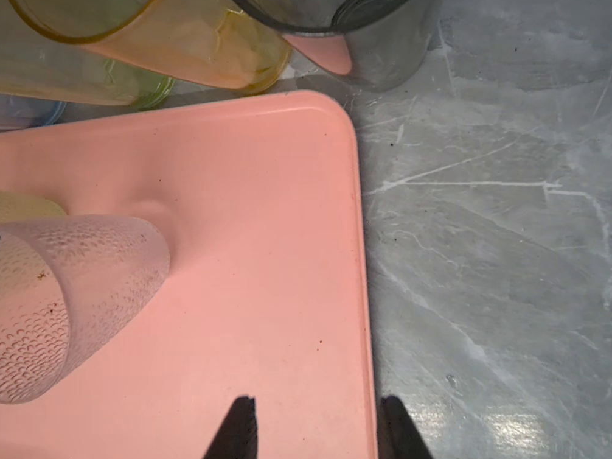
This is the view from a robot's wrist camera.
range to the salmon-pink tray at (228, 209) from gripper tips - 198 mm
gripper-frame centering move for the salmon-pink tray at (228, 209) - left by 68 mm and down by 49 mm
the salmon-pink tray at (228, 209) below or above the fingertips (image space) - above
